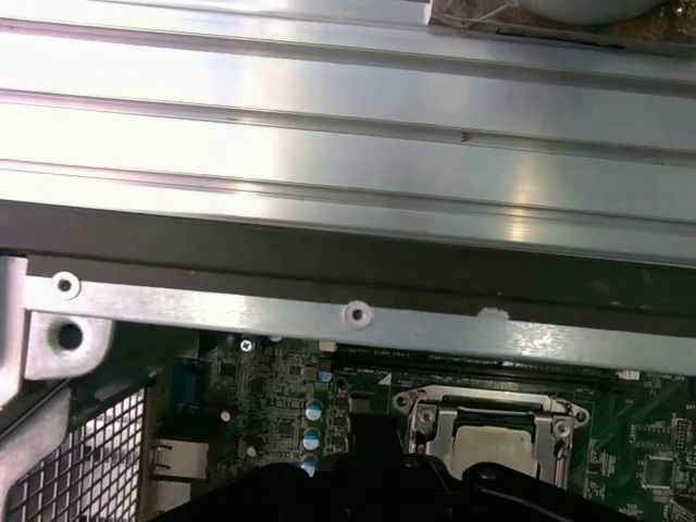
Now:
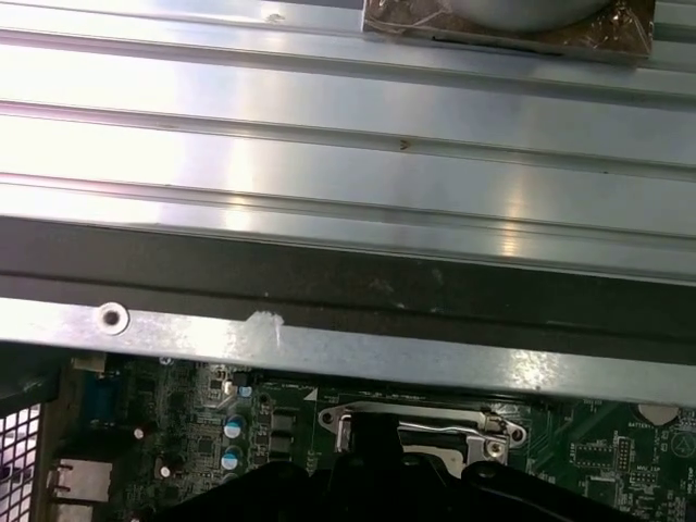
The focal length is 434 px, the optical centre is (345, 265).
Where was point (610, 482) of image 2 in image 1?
[668, 461]
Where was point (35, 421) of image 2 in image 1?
[141, 404]
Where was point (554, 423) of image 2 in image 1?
[615, 406]
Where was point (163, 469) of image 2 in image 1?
[249, 449]
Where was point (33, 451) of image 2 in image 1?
[139, 432]
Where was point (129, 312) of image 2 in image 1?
[373, 309]
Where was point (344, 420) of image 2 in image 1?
[418, 403]
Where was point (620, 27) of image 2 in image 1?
[684, 20]
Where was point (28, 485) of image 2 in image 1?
[136, 463]
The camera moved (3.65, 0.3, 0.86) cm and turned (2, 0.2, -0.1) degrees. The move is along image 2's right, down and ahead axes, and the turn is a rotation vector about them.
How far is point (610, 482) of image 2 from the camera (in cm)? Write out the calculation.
Match in image 1: (668, 461)
Lens distortion: small
Without the rotation = (668, 461) rotated by (-2, -0.2, 0.1) degrees = (671, 480)
Parallax in x = 671 − 610 = 61 px
Pixels from centre = 671 − 345 = 326 px
Depth = (focal length × move right − pixels from centre × move ahead) / parallax = (434 × 3.65 − 326 × 0.86) / 61 = (1584.1 − 280.36) / 61 = 1303.74 / 61 = 21.4 cm
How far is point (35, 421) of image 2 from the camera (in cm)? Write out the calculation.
Match in image 1: (141, 404)
Lens distortion: small
Without the rotation = (141, 404) rotated by (-2, -0.2, 0.1) degrees = (136, 421)
Parallax in x = 136 − 35 = 101 px
Pixels from centre = 136 − 345 = -209 px
Depth = (focal length × move right − pixels from centre × move ahead) / parallax = (434 × 3.65 − (-209) × 0.86) / 101 = (1584.1 − (-179.74)) / 101 = 1763.84 / 101 = 17.5 cm
